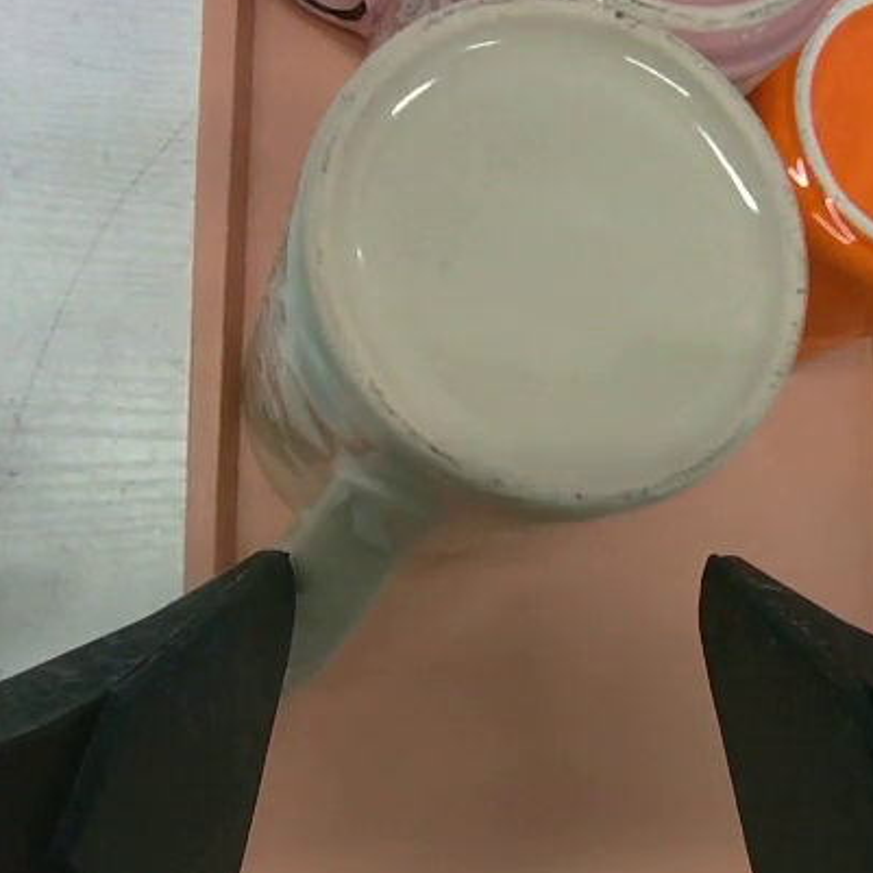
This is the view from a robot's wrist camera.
If I tell the robot to shift its gripper rightward in the camera frame, will that help it reach the pink mug at (747,3)?
Yes.

Would the pink mug at (747,3) survive a crop that discards the right half of the image?
No.

